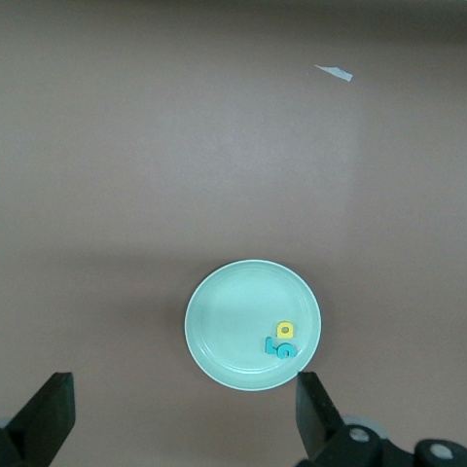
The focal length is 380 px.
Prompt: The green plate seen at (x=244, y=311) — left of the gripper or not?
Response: no

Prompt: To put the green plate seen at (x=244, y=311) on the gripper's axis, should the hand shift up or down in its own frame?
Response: Down.

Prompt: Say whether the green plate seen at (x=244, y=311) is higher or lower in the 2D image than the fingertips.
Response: Higher.

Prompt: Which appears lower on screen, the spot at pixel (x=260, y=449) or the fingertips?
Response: The spot at pixel (x=260, y=449).

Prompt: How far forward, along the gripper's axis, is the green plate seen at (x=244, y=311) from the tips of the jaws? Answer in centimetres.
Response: 40 centimetres.

